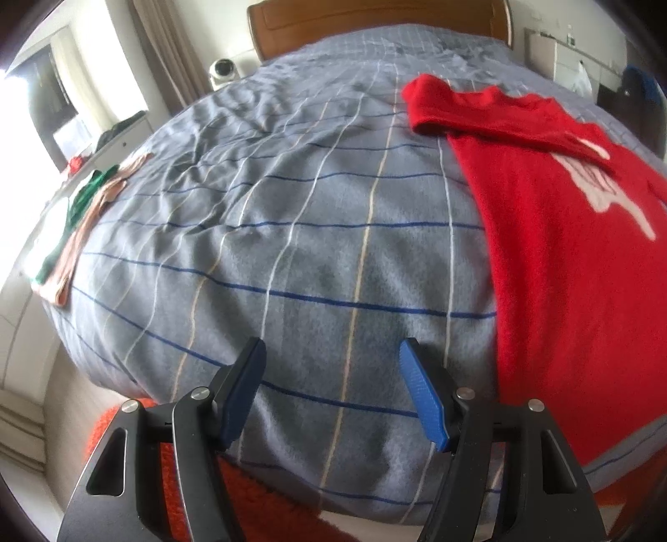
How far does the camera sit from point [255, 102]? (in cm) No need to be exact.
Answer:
43 cm
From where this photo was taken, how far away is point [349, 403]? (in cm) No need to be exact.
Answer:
10 cm
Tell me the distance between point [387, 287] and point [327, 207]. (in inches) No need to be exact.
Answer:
3 in
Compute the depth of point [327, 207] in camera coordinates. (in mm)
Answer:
167 mm
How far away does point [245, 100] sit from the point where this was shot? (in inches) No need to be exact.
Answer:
18 in
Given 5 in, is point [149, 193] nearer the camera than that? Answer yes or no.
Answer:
no
